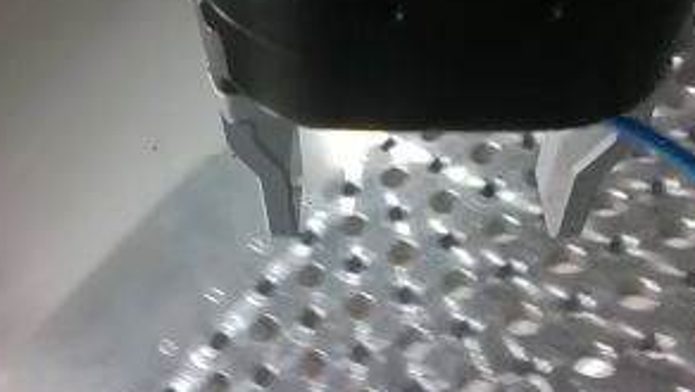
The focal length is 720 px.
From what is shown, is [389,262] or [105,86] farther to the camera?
[105,86]

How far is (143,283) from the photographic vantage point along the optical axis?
232mm

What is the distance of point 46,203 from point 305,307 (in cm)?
124.9

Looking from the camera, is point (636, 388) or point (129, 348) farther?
point (129, 348)

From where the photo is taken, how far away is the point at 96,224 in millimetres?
1256

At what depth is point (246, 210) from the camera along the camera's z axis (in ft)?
0.775

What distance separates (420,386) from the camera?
181 mm

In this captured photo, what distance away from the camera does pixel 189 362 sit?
0.685 ft

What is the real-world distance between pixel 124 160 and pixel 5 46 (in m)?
0.623

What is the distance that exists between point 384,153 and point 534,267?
6.4 centimetres

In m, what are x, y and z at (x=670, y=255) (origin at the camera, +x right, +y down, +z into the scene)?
(0.080, 0.015, 0.178)

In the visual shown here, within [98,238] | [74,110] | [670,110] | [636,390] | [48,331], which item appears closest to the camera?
[636,390]

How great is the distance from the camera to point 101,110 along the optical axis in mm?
1436

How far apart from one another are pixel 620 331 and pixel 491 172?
0.199 feet

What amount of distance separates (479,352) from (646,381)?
3.9 centimetres

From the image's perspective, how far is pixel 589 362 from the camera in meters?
0.170

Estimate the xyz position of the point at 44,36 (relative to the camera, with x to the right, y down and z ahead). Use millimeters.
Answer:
(-694, -365, 1683)

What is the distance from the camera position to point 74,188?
1.327 m

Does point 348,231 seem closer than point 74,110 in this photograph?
Yes

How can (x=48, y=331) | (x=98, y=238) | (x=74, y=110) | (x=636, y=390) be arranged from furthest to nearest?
(x=74, y=110), (x=98, y=238), (x=48, y=331), (x=636, y=390)

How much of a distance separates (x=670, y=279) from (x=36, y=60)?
5.508ft

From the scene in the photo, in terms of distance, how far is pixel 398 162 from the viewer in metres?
0.226

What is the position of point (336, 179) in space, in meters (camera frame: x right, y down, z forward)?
(-0.003, -0.005, 0.231)
